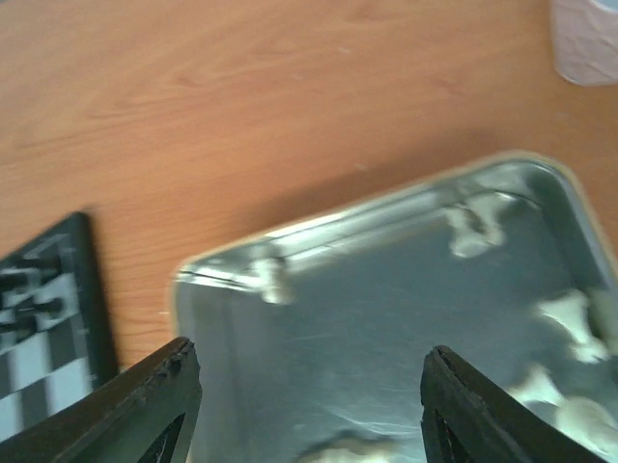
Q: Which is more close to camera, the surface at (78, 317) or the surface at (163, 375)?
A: The surface at (163, 375)
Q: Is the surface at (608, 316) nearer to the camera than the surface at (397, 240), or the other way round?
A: The surface at (608, 316)
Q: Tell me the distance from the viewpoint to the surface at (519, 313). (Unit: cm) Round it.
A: 18 cm
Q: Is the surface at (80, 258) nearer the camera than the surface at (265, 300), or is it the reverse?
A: The surface at (265, 300)
